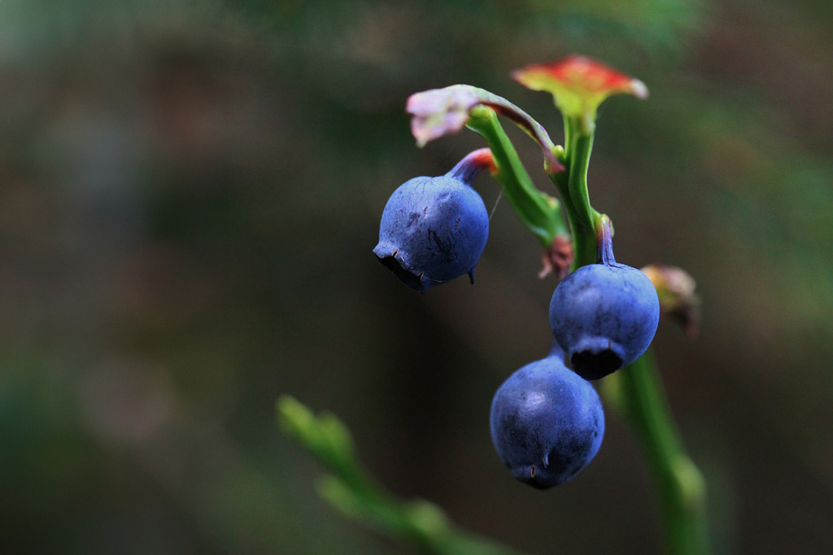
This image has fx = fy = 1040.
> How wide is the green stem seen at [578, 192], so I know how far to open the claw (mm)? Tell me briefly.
Just about 2 mm.
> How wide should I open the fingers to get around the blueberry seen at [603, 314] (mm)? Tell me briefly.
Around 7 mm, I'd say.
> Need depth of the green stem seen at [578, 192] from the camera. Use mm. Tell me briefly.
The green stem seen at [578, 192] sits about 73 mm away.
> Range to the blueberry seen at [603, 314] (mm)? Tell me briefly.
69 mm from the camera.
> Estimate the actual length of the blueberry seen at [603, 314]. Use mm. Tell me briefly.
Roughly 11 mm.
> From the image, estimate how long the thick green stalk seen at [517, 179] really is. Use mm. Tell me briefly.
Probably 12 mm.
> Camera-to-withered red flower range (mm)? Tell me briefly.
Roughly 66 mm.
